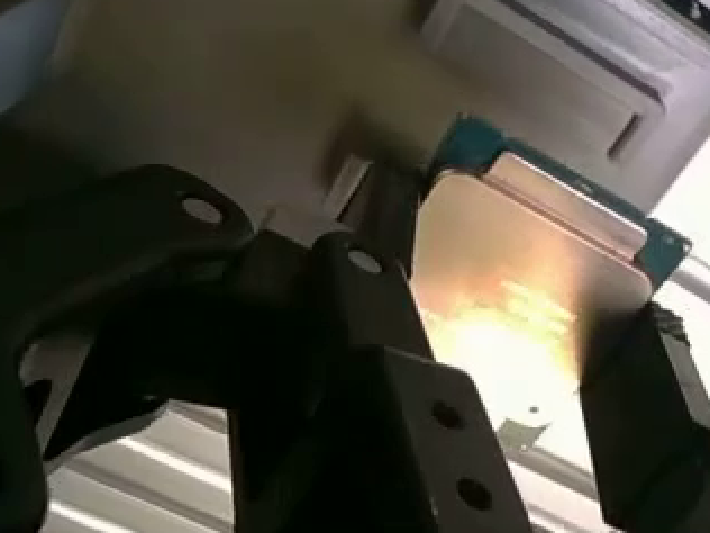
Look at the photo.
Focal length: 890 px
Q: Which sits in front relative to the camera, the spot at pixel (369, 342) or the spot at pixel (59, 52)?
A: the spot at pixel (369, 342)
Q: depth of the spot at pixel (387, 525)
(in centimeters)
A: 7.6 cm
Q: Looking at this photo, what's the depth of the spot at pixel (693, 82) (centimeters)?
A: 20.4 cm
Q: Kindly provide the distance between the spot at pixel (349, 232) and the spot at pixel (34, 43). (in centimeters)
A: 11.4 cm
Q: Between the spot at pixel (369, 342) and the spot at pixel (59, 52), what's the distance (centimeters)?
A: 15.1 cm
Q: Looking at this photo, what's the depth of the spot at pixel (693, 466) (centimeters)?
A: 11.6 cm
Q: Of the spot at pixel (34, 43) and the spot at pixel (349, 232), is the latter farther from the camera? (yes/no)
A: no
